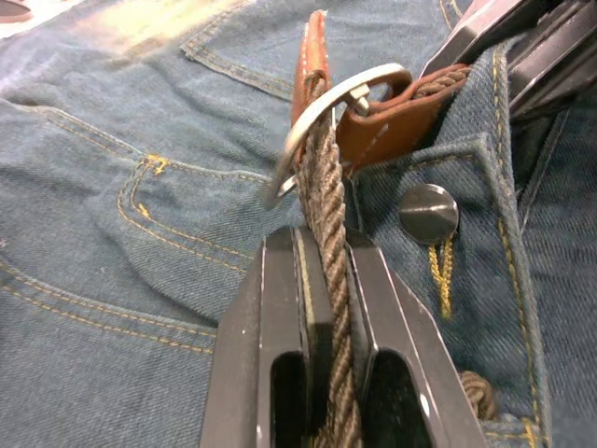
Measured across, the metal waistband button at x=428, y=212 comes to 1.5 centimeters.
Comparing the braided belt at x=325, y=201 and the metal waistband button at x=428, y=212, the more distant object is the metal waistband button.
The buckle at x=321, y=117 sits 8.0 centimeters from the camera.
